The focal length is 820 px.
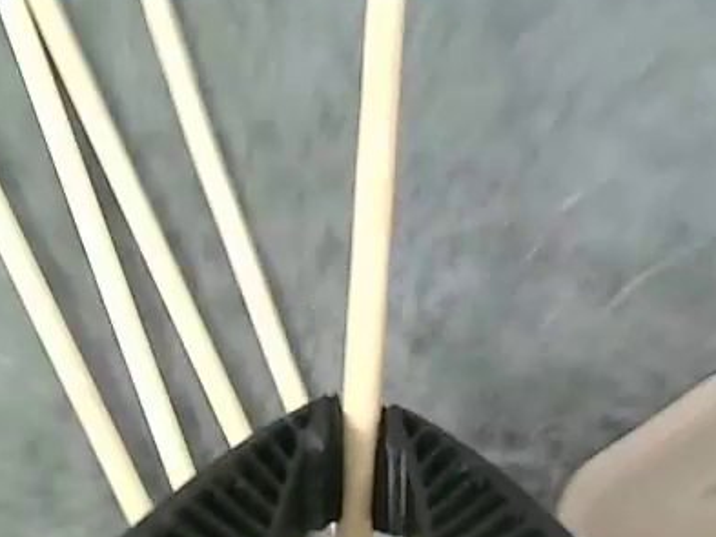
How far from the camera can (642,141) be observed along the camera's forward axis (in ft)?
0.647

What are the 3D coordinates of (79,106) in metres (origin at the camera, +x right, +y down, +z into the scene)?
(-0.057, -0.033, 0.177)

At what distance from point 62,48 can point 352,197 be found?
66 millimetres

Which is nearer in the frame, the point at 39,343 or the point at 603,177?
the point at 39,343

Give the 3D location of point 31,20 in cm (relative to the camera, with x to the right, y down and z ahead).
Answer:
(-6.7, -5.1, 17.8)

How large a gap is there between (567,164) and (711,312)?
0.051 meters

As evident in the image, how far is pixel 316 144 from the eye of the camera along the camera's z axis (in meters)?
0.185

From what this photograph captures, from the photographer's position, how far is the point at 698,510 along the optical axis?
143 mm

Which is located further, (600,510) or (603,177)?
(603,177)

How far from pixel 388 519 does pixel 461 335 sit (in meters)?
0.077

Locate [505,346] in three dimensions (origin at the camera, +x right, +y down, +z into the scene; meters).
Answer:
(0.034, 0.018, 0.188)

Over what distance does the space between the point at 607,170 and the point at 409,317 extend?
6.1cm

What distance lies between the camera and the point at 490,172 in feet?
0.627

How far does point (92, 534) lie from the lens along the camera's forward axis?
0.569 feet

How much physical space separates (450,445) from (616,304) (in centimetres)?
9.0

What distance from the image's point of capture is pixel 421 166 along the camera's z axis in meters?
0.189

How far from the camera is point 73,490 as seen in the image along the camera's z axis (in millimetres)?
173

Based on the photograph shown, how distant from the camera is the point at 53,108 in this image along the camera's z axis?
0.575 feet

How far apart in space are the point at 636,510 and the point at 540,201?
0.241 feet

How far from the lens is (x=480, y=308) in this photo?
7.40 inches
